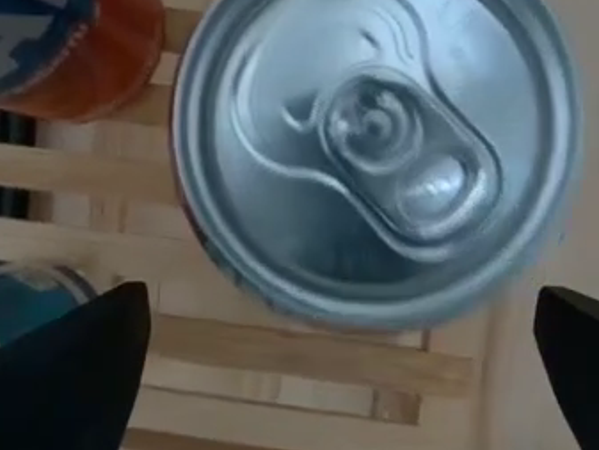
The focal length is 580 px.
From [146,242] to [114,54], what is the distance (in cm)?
6.8

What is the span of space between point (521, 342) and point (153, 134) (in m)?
0.27

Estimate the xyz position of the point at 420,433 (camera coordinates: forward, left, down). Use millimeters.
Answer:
(201, -42, 72)

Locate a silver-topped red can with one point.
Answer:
(375, 123)

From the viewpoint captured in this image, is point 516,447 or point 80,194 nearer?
point 80,194

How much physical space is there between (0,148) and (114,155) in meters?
0.04

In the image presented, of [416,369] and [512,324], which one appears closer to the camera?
[416,369]

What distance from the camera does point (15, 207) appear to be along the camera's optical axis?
0.686 feet

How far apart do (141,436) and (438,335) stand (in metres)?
0.11

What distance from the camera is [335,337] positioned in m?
0.20

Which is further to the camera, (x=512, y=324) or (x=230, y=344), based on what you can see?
(x=512, y=324)

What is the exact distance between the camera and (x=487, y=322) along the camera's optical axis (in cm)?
36.4

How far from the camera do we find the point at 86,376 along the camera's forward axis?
0.08 meters

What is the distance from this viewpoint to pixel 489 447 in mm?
368

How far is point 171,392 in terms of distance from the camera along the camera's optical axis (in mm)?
204

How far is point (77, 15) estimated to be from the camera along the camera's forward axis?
0.435ft

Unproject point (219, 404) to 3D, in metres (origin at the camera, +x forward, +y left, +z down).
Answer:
(0.203, 0.028, 0.063)

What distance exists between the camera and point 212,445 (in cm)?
20.7
